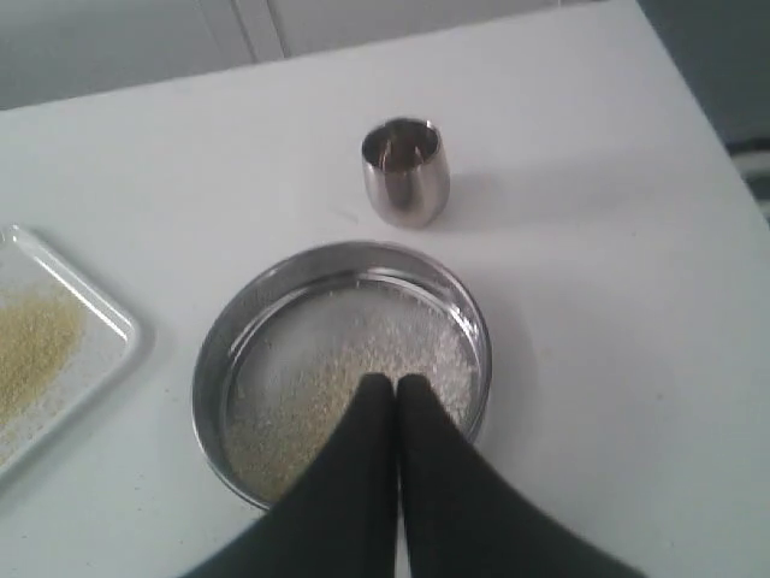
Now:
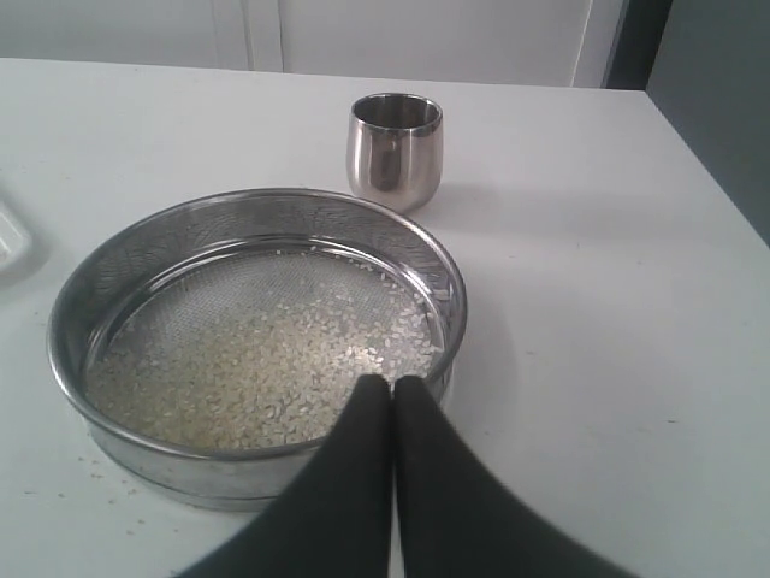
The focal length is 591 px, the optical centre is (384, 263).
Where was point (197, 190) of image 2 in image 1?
[247, 236]
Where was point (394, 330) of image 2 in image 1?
[437, 355]
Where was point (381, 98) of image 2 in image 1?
[385, 130]
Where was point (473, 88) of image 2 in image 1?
[464, 36]
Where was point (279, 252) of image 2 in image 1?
[331, 293]
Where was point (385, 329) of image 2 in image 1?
[430, 355]
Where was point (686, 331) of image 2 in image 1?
[676, 304]
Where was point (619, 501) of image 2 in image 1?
[625, 475]
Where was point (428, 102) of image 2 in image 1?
[428, 125]
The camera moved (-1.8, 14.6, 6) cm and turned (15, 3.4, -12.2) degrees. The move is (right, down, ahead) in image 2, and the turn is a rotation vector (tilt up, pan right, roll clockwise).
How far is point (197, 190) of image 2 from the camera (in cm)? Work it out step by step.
Same point in image 1: (247, 236)
Lens distortion: small
Without the rotation = (247, 236) rotated by (-15, -3.4, 12.2) degrees = (199, 359)
Disparity in y = 359 − 190 = 169 px
Pixels from centre = 359 − 263 = 96 px
Depth = (focal length × move down − pixels from centre × move ahead) / disparity = (591 × 14.6 − 96 × 6) / 169 = (8628.6 − 576) / 169 = 8052.6 / 169 = 47.6 cm
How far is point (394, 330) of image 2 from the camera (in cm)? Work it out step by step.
Same point in image 1: (437, 355)
Lens distortion: small
Without the rotation = (437, 355) rotated by (-15, -3.4, 12.2) degrees = (365, 529)
Disparity in y = 529 − 330 = 199 px
Pixels from centre = 529 − 263 = 266 px
Depth = (focal length × move down − pixels from centre × move ahead) / disparity = (591 × 14.6 − 266 × 6) / 199 = (8628.6 − 1596) / 199 = 7032.6 / 199 = 35.3 cm
